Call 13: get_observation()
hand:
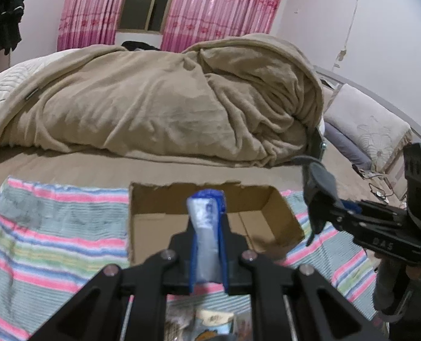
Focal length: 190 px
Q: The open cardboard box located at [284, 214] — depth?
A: 12.0 inches
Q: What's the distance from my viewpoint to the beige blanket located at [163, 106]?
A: 16.1 inches
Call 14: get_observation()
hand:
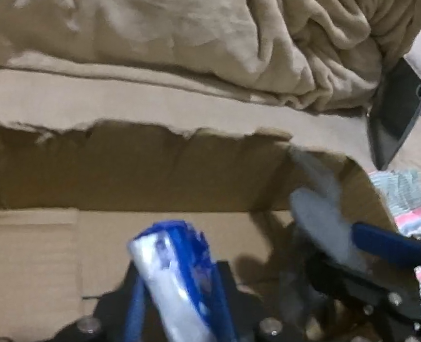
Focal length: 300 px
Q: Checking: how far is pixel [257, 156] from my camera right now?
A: 6.9 inches
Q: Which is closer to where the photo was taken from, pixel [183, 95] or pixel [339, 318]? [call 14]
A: pixel [339, 318]
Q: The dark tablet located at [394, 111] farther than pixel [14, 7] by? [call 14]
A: 9.7 inches
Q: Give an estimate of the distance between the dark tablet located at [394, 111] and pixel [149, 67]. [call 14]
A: 16.7 inches
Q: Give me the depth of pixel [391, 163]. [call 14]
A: 19.7 inches
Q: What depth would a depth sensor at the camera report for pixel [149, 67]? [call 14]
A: 12.7 inches
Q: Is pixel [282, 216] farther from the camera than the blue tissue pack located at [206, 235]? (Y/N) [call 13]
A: Y
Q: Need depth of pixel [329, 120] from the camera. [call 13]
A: 49.4 inches
